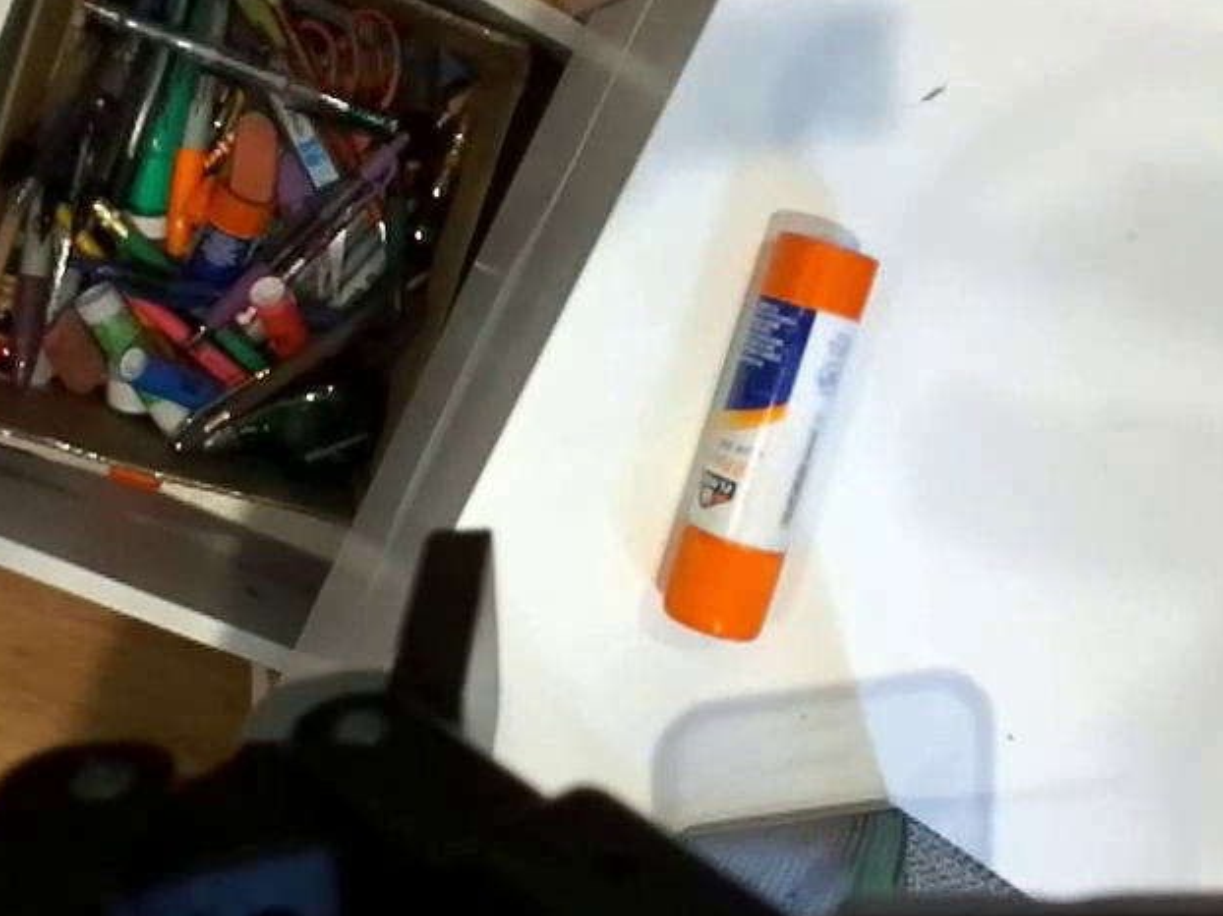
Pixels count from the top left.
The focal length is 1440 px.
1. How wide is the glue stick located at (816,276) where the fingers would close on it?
Around 2.9 centimetres, I'd say.
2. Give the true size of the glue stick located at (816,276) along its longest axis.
Looks like 10.6 centimetres.
